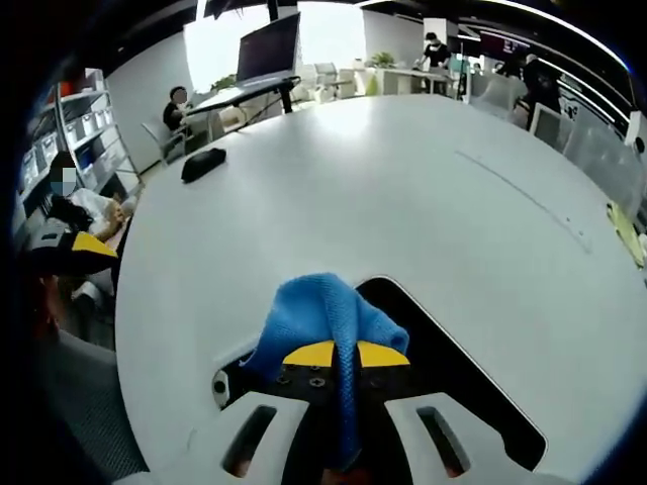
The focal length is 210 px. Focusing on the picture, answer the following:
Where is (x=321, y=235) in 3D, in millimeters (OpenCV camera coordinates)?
(-14, -11, 198)

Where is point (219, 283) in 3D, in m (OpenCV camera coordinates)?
(-0.107, 0.033, 0.172)

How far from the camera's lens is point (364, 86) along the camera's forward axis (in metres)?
3.32

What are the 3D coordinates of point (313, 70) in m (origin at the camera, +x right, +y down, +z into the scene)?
(-0.440, -3.321, 2.961)

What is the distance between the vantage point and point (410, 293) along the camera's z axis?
0.15m

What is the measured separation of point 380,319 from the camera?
0.12 meters

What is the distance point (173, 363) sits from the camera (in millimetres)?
121

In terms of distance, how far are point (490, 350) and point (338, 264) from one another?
14.3cm

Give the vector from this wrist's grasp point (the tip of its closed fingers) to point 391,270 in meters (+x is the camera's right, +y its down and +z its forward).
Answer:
(0.033, -0.037, 0.041)

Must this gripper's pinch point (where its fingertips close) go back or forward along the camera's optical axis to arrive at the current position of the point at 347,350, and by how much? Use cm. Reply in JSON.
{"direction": "back", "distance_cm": 2.6}

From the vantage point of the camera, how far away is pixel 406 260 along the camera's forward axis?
17.4 cm

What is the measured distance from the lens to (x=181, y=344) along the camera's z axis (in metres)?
0.13

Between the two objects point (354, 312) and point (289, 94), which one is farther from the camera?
point (289, 94)

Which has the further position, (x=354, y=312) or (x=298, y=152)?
(x=298, y=152)

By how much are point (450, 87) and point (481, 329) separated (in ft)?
15.64

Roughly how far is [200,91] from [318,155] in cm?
271.0

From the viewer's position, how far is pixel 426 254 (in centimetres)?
17.6

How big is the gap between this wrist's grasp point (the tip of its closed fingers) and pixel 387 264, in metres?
0.07

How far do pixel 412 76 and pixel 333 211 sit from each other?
178.03 inches

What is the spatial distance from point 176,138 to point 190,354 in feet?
7.74

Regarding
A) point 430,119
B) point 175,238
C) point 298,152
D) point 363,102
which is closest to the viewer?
point 175,238

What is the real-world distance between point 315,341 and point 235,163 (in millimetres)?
345

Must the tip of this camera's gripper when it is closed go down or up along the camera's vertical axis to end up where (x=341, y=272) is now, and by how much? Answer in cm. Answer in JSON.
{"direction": "up", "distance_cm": 3.5}

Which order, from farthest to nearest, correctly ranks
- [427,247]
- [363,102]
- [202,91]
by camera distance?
1. [202,91]
2. [363,102]
3. [427,247]

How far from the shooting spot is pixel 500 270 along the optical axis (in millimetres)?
156

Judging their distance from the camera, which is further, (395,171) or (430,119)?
(430,119)

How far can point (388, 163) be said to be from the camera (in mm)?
280
